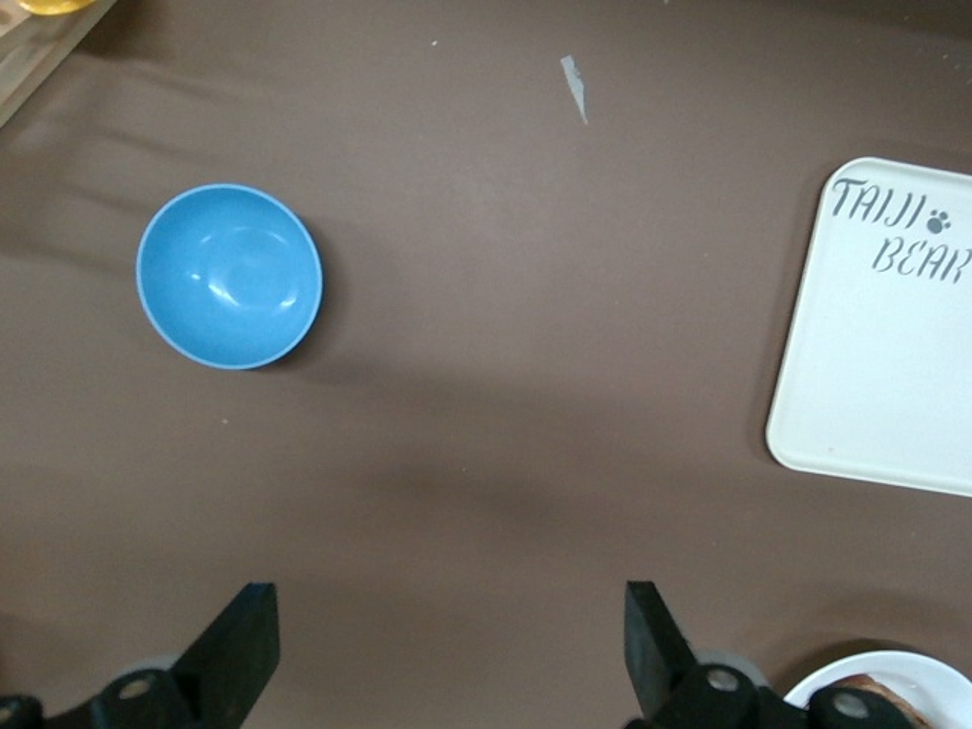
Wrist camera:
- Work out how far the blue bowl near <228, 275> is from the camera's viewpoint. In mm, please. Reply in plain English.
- Roughly 467 mm from the viewpoint.
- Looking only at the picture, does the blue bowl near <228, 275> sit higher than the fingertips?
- Yes.
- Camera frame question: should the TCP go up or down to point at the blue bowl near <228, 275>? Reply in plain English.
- Go up.
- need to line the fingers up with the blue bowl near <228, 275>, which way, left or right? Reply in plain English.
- Left, I think.
